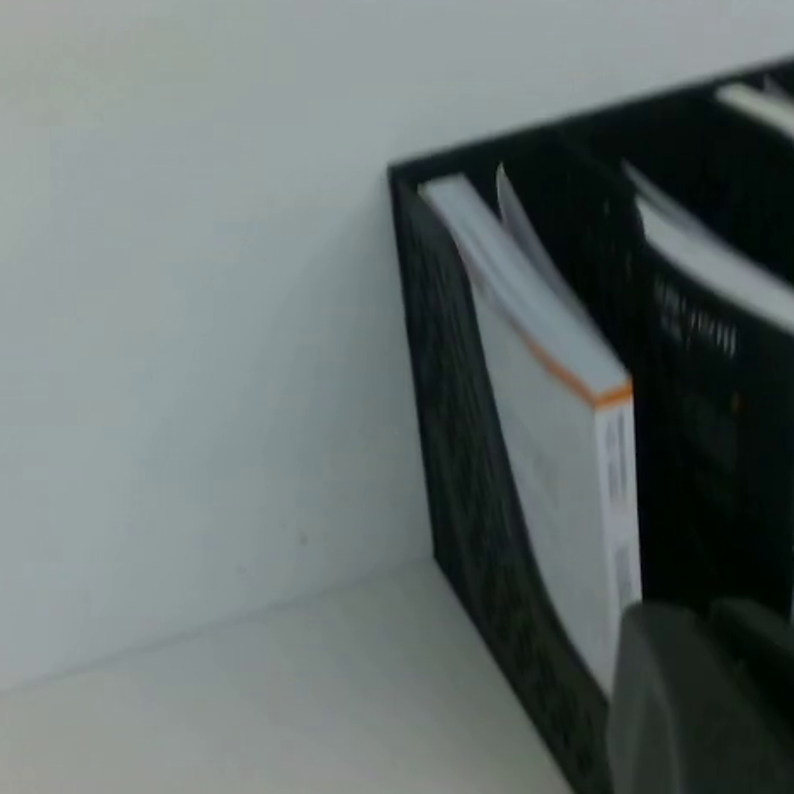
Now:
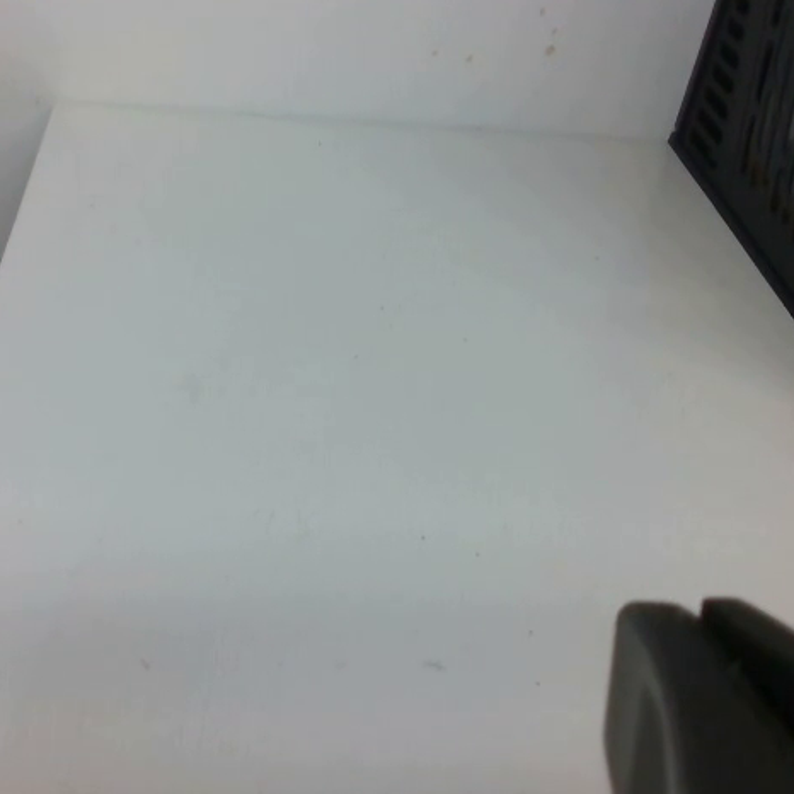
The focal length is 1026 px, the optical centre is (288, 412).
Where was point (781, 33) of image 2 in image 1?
[473, 516]
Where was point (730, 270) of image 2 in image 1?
[502, 726]
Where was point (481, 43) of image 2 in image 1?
[242, 557]
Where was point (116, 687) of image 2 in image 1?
out of view
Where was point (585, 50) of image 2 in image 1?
[331, 529]
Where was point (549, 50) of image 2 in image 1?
[301, 540]
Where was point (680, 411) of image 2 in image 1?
out of view
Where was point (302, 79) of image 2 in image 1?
[102, 633]
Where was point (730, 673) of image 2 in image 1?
on the gripper
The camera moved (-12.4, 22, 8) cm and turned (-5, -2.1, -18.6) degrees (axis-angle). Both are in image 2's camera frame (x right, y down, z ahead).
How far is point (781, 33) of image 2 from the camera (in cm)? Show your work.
Match in image 1: (473, 516)
Lens distortion: small
With the camera's turn undone = (473, 516) rotated by (5, 2.1, 18.6) degrees = (481, 488)
Disparity in y = 488 − 33 = 455 px
Pixels from centre = 488 − 412 = 76 px
Depth = (focal length × move down − pixels from centre × move ahead) ÷ disparity = (1026 × 22 − 76 × 8) ÷ 455 = (22572 − 608) ÷ 455 = 21964 ÷ 455 = 48.3 cm
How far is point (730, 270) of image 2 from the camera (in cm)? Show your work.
Match in image 1: (502, 726)
Lens distortion: small
With the camera's turn undone = (502, 726) rotated by (5, 2.1, 18.6) degrees = (440, 690)
Disparity in y = 690 − 270 = 420 px
Pixels from centre = 690 − 412 = 278 px
Depth = (focal length × move down − pixels from centre × move ahead) ÷ disparity = (1026 × 22 − 278 × 8) ÷ 420 = (22572 − 2224) ÷ 420 = 20348 ÷ 420 = 48.4 cm
